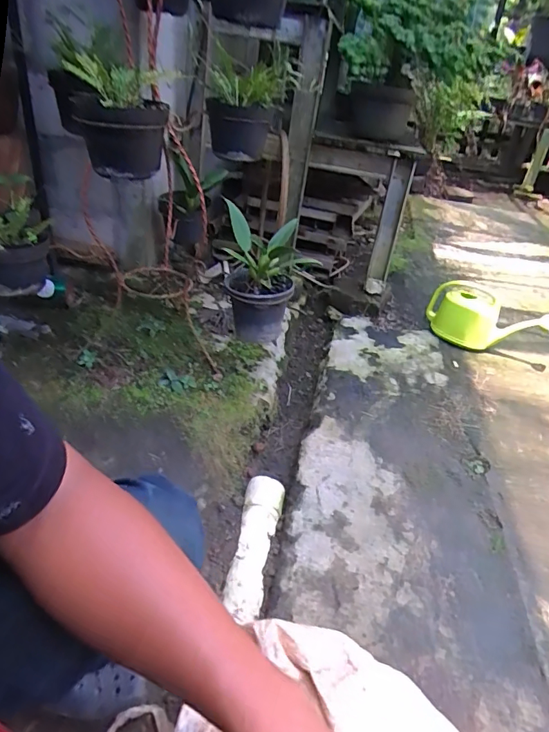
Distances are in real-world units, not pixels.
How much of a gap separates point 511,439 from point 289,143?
110.1cm

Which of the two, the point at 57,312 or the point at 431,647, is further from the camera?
the point at 57,312

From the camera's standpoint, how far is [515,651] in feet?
2.457

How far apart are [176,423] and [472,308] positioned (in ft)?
3.441

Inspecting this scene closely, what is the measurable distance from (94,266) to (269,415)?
2.584 ft

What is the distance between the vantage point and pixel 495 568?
0.880m

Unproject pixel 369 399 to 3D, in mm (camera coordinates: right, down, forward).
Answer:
(259, 90, 1267)

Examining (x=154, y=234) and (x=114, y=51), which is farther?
(x=154, y=234)

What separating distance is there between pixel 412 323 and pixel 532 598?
1.007m

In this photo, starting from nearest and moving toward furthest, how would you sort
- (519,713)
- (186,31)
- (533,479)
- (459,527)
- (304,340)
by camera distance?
(519,713) < (459,527) < (533,479) < (186,31) < (304,340)

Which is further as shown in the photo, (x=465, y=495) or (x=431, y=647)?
(x=465, y=495)

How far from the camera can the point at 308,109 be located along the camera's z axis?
134.0cm

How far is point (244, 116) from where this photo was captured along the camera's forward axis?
3.746ft

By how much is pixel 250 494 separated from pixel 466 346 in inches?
37.97

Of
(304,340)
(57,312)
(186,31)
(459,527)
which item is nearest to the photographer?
(459,527)

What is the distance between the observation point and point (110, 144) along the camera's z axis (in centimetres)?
81.9

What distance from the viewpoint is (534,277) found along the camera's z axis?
86.13 inches

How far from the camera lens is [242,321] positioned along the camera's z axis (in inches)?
42.81

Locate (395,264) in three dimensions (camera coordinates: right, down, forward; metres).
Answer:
(0.551, -0.462, 2.106)

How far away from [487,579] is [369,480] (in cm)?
29.0

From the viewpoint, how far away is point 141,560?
321 mm

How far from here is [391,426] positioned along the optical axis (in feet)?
3.921

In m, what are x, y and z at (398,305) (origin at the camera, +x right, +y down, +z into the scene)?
(0.466, -0.229, 1.744)
